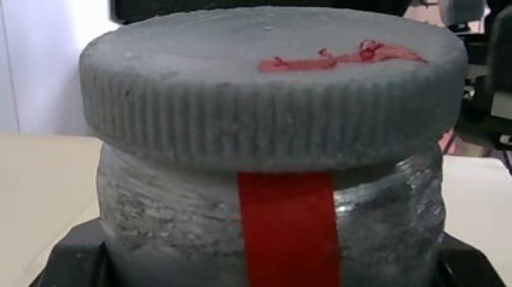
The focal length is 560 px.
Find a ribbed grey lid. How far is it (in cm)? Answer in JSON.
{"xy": [174, 85], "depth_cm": 5.8}
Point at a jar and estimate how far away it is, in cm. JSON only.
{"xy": [272, 208], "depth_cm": 5.9}
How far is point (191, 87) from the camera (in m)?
0.057
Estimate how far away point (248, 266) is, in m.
0.061
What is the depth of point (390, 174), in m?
0.061
